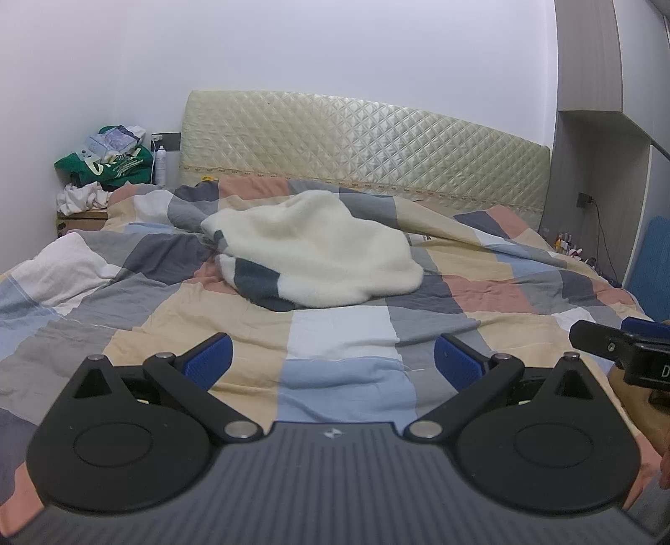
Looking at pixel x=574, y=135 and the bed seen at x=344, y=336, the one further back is pixel x=574, y=135.
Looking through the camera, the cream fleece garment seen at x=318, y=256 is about 67.6 cm away.
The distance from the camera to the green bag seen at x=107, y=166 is 98.7 cm.
